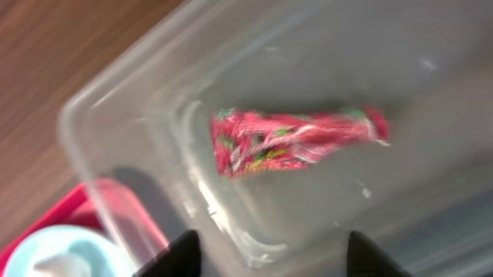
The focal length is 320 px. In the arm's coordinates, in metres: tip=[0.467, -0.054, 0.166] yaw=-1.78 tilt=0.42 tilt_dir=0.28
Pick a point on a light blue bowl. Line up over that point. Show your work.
Light blue bowl: pixel (61, 238)
Spot straight below the gripper: (316, 159)
Error right in the image ≈ -0.243 m
Error up in the image ≈ -0.086 m
Image right, in the arm's axes = (cos(yaw), sin(yaw)) = (cos(-1.78), sin(-1.78)) = (-0.208, -0.978)
Image up, in the arm's axes = (-sin(yaw), cos(yaw)) = (0.978, -0.208)
Move = error right · image right + error up · image up = -0.243 · (-0.208, -0.978) + (-0.086) · (0.978, -0.208) = (-0.034, 0.256) m
Target = tip + move = (0.467, -0.054) + (-0.034, 0.256) = (0.433, 0.202) m
Distance to move = √((-0.034)² + 0.256²) = 0.258 m
Lined up to begin with (within 0.02 m)? 0.258 ≥ 0.02, so no
